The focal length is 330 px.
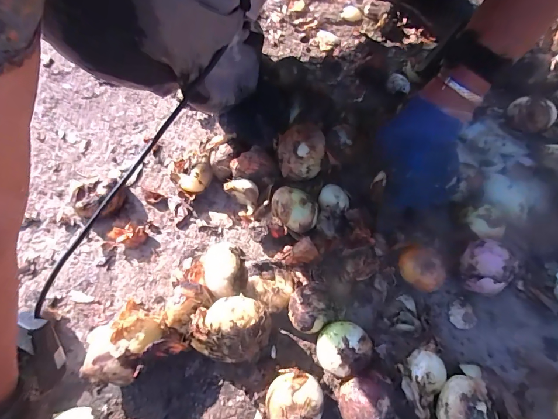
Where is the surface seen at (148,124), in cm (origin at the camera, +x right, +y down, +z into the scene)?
(-21.4, -13.9, 56.0)

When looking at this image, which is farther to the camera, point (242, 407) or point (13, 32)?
point (242, 407)

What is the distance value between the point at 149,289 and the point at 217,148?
0.684 feet

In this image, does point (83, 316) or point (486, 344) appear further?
point (83, 316)

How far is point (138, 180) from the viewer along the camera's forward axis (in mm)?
514

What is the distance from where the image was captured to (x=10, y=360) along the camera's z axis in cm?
25.6

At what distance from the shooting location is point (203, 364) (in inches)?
15.84

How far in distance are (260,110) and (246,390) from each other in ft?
1.27

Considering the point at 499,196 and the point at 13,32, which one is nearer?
the point at 13,32

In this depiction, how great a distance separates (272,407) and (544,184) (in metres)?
0.46

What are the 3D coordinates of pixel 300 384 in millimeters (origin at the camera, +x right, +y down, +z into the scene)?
(23, 180, 345)

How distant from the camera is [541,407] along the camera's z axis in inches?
14.01

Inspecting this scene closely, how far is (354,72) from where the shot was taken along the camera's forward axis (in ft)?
1.89

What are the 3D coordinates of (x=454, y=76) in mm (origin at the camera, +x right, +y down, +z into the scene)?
(181, -136, 336)

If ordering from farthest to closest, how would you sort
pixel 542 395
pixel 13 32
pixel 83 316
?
pixel 83 316
pixel 542 395
pixel 13 32

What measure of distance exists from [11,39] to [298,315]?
32.0 centimetres

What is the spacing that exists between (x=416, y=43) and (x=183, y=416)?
695mm

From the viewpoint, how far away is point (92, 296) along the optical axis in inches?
17.46

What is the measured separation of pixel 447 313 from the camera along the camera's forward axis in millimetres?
408

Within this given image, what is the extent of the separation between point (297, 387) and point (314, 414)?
0.03 metres

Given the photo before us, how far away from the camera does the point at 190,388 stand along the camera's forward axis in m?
0.39

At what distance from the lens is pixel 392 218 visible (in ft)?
1.40

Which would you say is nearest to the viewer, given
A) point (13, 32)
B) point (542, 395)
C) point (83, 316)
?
point (13, 32)
